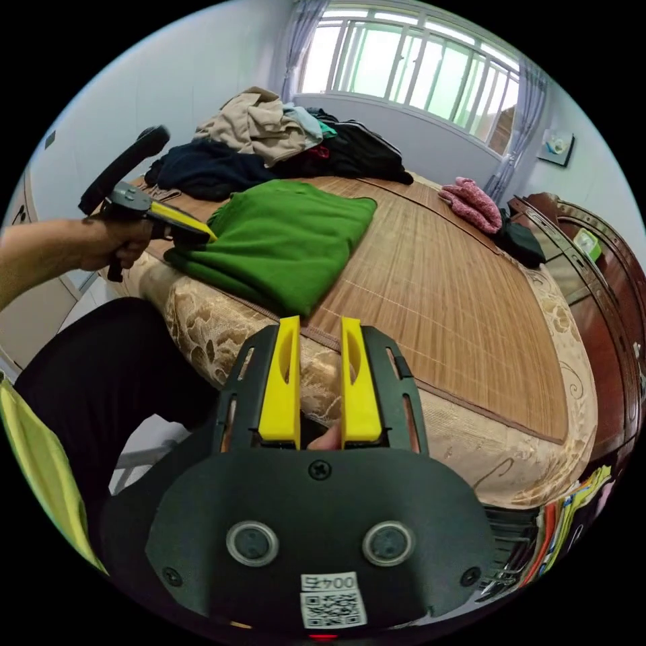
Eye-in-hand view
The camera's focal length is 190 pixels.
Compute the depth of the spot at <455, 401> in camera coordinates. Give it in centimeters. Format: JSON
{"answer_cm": 19.8}
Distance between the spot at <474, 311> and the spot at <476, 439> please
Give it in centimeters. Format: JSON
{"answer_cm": 24.4}
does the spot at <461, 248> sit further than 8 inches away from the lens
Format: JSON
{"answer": true}
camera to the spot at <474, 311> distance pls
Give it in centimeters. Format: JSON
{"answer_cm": 30.5}
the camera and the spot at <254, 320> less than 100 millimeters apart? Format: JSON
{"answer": false}
